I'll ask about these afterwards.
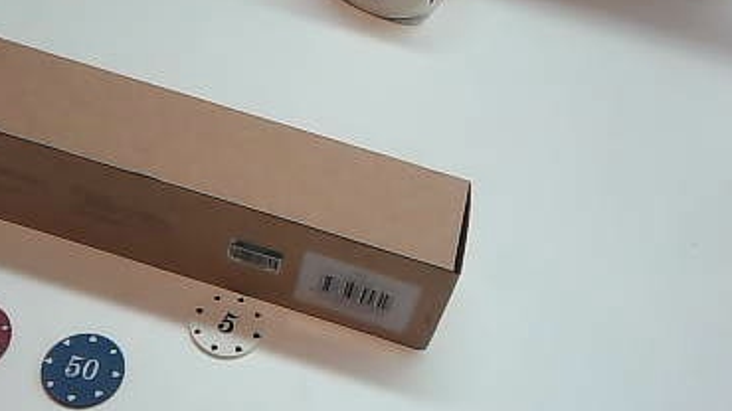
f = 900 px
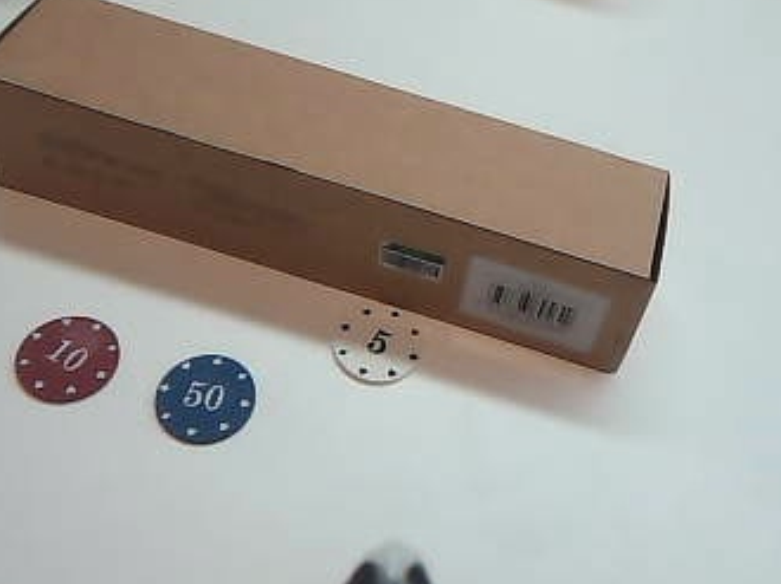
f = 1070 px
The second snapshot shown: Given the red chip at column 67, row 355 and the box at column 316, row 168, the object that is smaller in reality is the red chip.
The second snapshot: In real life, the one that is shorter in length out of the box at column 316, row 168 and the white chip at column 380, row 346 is the white chip.
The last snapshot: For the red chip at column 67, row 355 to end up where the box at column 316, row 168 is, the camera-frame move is 9.9 centimetres to the right, 7.5 centimetres up and 0.4 centimetres forward.
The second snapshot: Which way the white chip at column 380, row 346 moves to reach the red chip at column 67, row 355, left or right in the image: left.
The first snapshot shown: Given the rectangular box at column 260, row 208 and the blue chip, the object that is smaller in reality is the blue chip.
